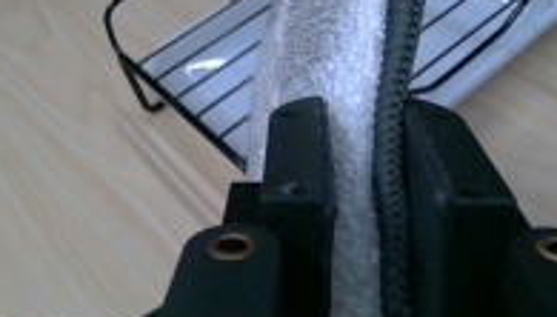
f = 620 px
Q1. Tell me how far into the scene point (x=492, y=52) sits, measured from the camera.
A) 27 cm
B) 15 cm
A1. A

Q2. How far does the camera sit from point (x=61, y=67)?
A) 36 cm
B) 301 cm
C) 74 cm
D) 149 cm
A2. A

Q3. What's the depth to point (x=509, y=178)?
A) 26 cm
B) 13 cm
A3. A

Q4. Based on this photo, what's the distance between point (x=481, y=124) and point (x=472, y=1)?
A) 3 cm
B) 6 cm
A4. B

